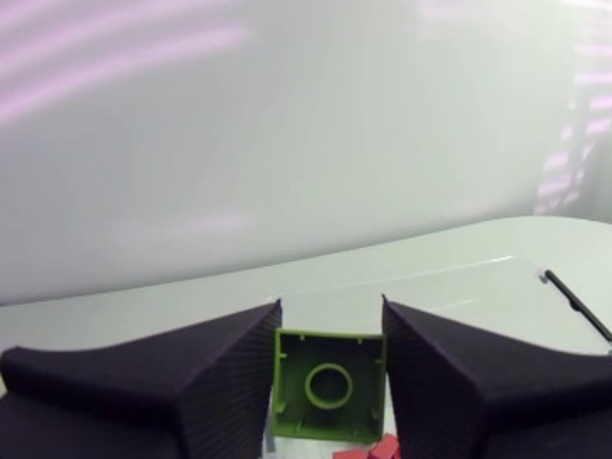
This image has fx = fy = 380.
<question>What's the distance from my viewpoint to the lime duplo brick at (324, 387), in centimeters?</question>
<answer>10.1 cm from the camera.</answer>
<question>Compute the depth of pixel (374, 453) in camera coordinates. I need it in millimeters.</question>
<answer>I'd say 322 mm.</answer>
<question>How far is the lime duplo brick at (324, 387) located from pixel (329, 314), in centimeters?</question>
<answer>Roughly 45.8 cm in a straight line.</answer>
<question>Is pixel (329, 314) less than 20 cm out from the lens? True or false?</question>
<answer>False.</answer>
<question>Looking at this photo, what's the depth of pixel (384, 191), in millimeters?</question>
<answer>I'd say 675 mm.</answer>
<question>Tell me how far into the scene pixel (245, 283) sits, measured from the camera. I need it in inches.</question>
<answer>Depth: 24.5 in.</answer>
